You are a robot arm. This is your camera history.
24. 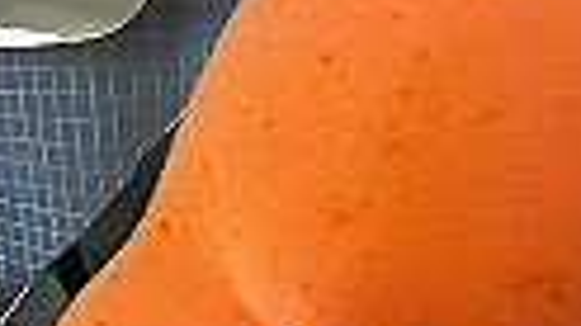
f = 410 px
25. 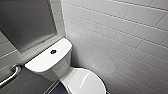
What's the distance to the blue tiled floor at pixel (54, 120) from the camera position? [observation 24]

0.828 metres

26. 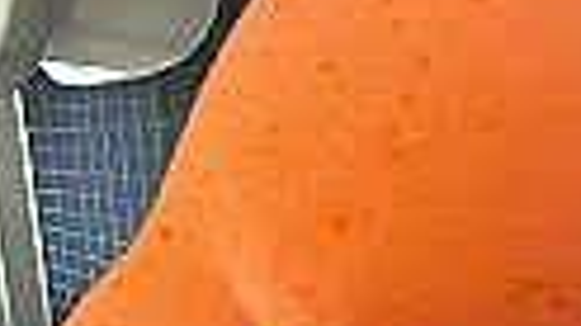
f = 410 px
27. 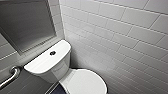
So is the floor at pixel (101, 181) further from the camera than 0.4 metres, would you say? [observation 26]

yes

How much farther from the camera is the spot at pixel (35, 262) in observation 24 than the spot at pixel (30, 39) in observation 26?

0.532 metres

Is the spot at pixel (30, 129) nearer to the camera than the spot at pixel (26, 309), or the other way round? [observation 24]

the spot at pixel (26, 309)

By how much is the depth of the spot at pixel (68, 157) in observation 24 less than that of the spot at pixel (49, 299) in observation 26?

0.278 metres

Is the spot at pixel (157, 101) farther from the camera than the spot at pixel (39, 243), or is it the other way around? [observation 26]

the spot at pixel (39, 243)

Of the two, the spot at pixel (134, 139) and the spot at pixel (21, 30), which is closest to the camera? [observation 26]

the spot at pixel (21, 30)

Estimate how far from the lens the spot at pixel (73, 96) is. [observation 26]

0.923 metres

